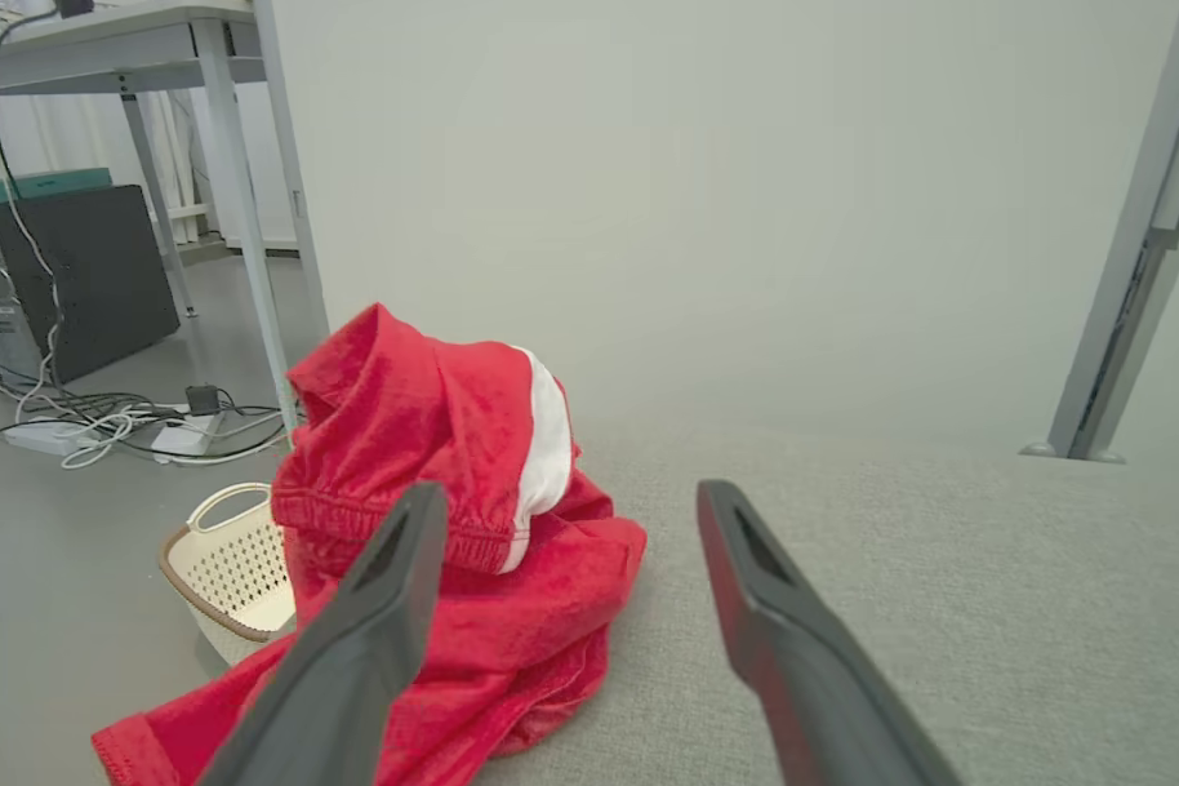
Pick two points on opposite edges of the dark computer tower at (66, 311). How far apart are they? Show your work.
Actual size ≈ 46.2 cm
Endpoints: (41, 197), (81, 375)
Size in the image = √((81 − 41)² + (375 − 197)²) = 182 px
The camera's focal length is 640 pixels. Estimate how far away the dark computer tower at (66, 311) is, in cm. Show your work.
Depth = focal length × actual size / size in the image = 640 × 46.2 / 182 = 162.5 cm
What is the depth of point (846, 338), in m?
0.751
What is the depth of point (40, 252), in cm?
154.2
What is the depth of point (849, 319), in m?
0.741
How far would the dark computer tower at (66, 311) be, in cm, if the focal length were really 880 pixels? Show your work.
Depth = focal length × actual size / size in the image = 880 × 46.2 / 182 = 223.4 cm
